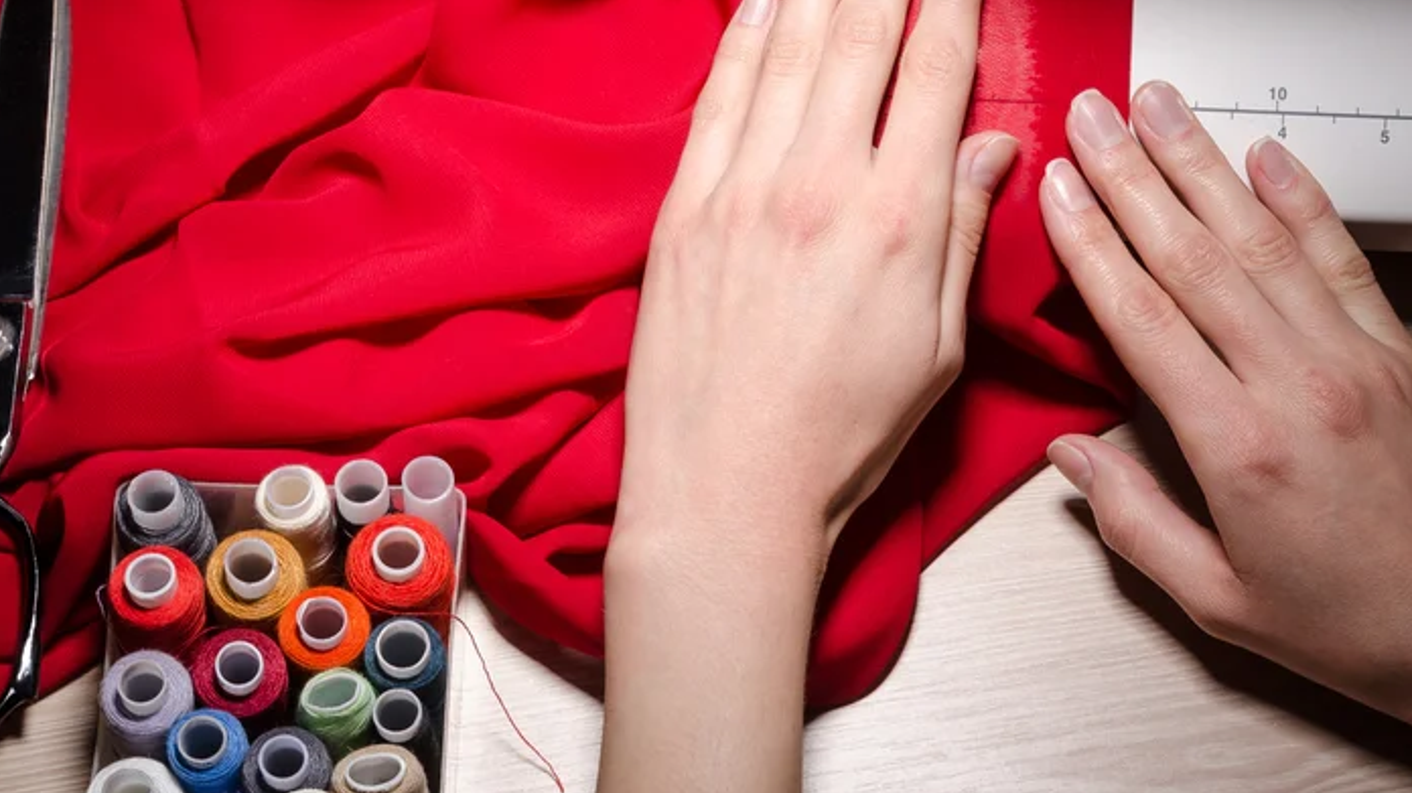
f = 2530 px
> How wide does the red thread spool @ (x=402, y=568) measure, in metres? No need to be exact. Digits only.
0.03
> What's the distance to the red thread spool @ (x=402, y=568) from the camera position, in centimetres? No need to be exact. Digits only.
65
